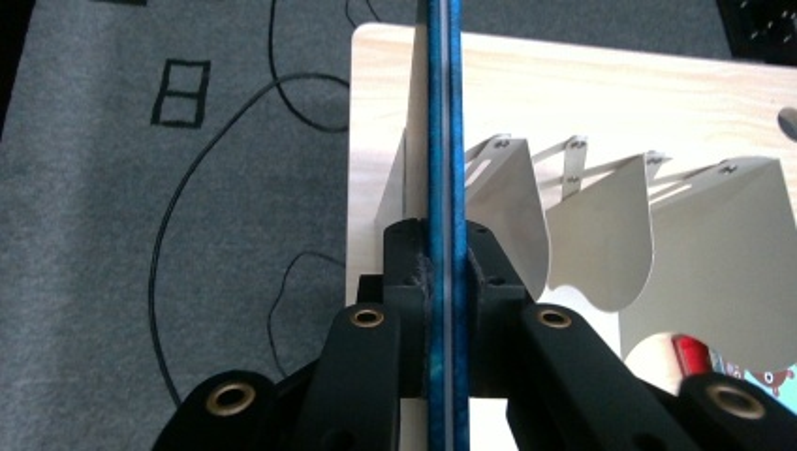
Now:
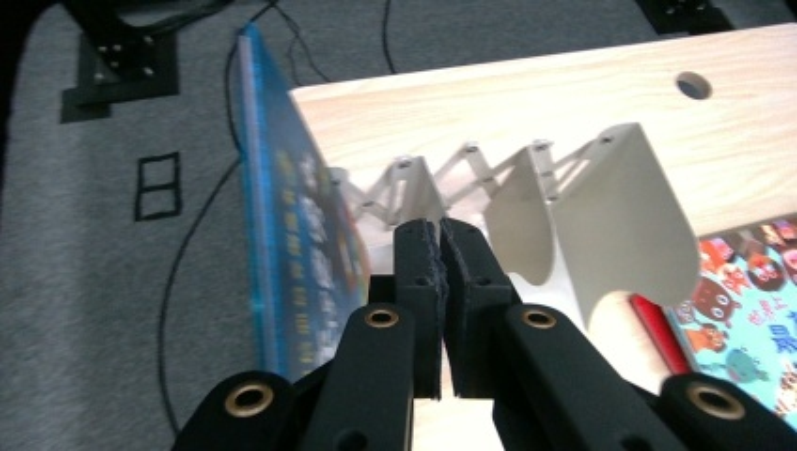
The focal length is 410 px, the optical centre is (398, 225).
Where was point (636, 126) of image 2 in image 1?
[774, 163]
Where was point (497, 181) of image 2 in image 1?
[581, 183]
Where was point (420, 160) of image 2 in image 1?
[522, 143]
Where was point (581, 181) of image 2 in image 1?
[668, 204]
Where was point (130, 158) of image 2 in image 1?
[158, 56]
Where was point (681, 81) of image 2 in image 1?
[781, 117]
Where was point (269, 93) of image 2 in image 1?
moved
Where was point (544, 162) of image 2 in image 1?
[650, 177]
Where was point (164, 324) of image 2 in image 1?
[163, 236]
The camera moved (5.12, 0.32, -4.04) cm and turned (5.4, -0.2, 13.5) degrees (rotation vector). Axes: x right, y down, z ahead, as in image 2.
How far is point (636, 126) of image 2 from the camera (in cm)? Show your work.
In image 1: (774, 163)
Lens distortion: small
Without the rotation = (774, 163) rotated by (-5.4, 0.2, -13.5) degrees = (749, 117)
Shift in x = 749 - 636 = 113 px
Pixels from centre = 749 - 398 = 351 px
Depth = (focal length * move right - pixels from centre * move ahead) / shift = (410 * 5.12 - 351 * (-4.04)) / 113 = (2099.2 - (-1418.04)) / 113 = 3517.24 / 113 = 31.1 cm
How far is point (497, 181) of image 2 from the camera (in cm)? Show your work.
In image 1: (581, 183)
Lens distortion: small
Without the rotation = (581, 183) rotated by (-5.4, 0.2, -13.5) degrees = (571, 180)
Shift in x = 571 - 497 = 74 px
Pixels from centre = 571 - 398 = 173 px
Depth = (focal length * move right - pixels from centre * move ahead) / shift = (410 * 5.12 - 173 * (-4.04)) / 74 = (2099.2 - (-698.92)) / 74 = 2798.12 / 74 = 37.8 cm
